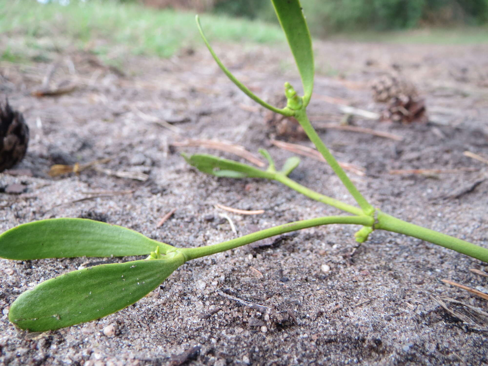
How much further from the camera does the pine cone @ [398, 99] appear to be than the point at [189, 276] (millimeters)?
It's 121 mm farther away.
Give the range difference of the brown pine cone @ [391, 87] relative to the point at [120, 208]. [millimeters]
My estimate is 116 mm.
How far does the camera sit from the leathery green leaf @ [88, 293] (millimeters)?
It's roughly 128 mm from the lens.
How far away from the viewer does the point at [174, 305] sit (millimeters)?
141 mm from the camera.
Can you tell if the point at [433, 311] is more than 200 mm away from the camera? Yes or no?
no
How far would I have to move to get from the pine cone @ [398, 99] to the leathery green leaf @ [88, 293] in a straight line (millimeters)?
That's roughly 214 mm.
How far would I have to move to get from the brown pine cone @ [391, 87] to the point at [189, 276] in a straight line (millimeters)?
They're about 203 mm apart.
